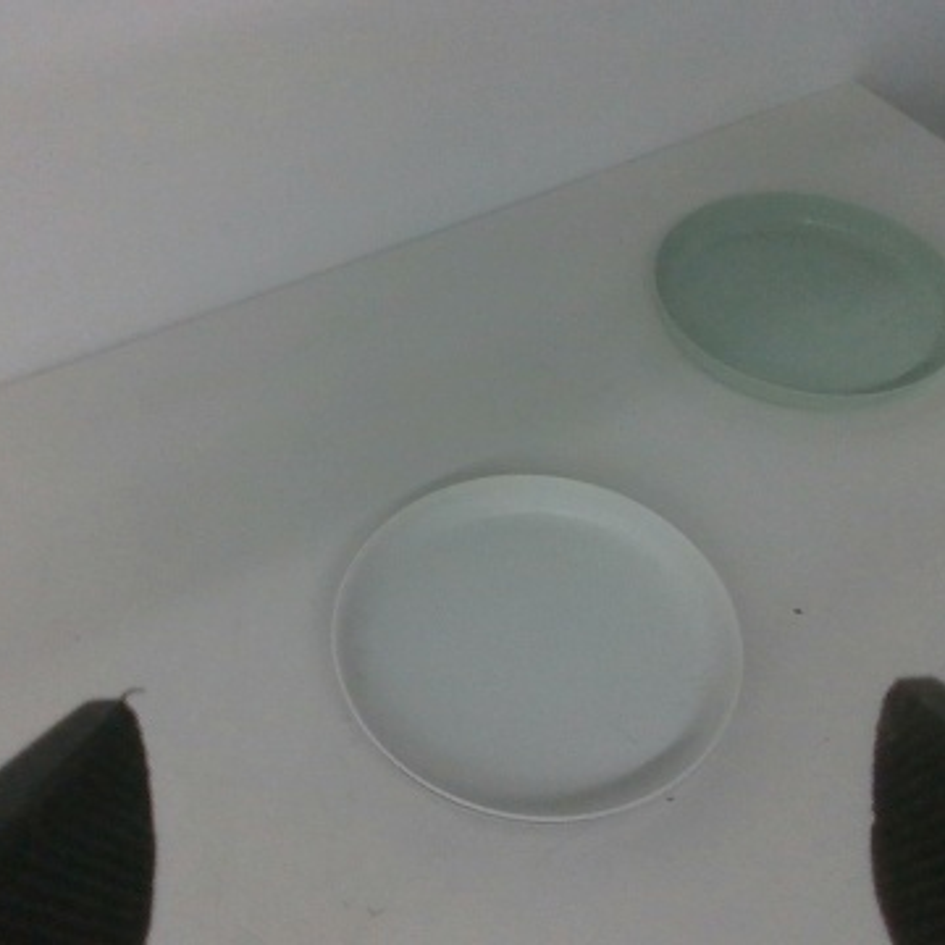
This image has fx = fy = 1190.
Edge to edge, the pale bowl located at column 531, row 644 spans 7 in.
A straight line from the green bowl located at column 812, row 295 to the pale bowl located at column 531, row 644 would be 12 in long.
